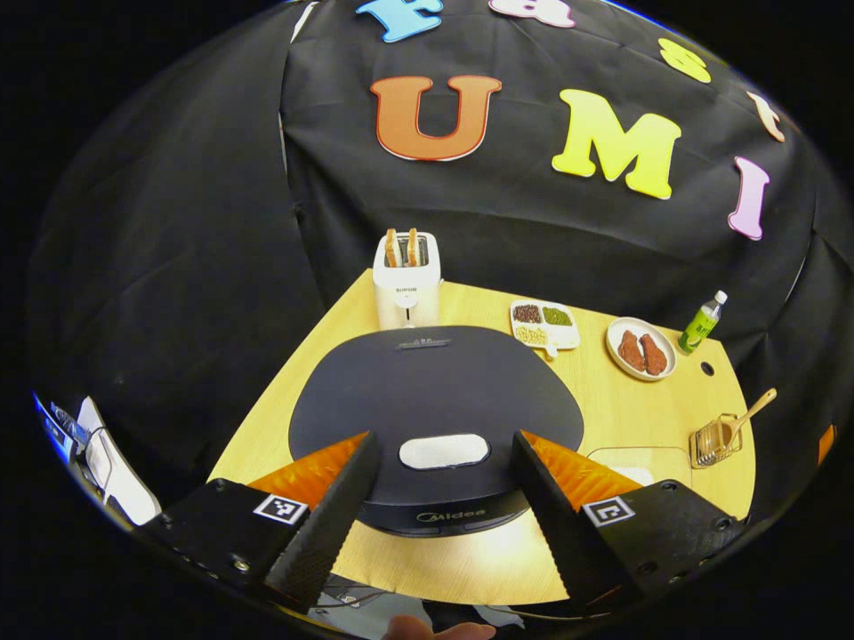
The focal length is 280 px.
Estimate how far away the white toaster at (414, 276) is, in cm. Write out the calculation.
Actual size ≈ 11.0 cm
Edges: (373, 280), (440, 275)
Size in pixels = √((440 - 373)² + (280 - 275)²) = 67 px
Depth = focal length · actual size / size in pixels = 280 · 11.0 / 67 = 46.0 cm
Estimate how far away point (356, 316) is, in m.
0.556
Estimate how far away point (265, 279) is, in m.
0.657
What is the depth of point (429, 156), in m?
0.578
